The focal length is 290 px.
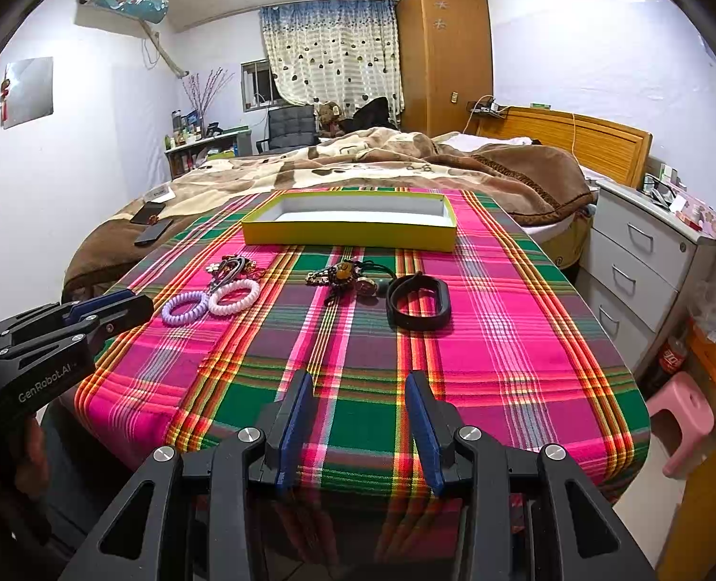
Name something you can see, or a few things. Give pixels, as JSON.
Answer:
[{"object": "black band", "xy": [418, 301]}]

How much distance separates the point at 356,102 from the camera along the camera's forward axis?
2.415 m

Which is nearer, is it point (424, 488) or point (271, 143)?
point (424, 488)

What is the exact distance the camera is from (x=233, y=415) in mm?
162

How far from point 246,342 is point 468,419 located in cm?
17.3

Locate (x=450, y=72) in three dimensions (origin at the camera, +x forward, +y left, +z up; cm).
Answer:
(164.8, -68.0, 163.3)

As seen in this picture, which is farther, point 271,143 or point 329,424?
point 271,143

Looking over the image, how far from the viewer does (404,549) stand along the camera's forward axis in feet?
0.439

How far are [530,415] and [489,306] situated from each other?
0.118 meters

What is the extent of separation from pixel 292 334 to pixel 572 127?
1621mm

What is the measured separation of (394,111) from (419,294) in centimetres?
277.1

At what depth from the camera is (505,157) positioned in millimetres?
942

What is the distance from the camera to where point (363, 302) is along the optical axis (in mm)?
262

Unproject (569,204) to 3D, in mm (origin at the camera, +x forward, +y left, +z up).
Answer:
(700, -650, 275)

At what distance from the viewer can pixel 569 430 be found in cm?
13.5

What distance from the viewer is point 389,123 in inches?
97.14

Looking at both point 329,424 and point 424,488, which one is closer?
point 424,488

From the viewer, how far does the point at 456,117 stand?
1.846 meters
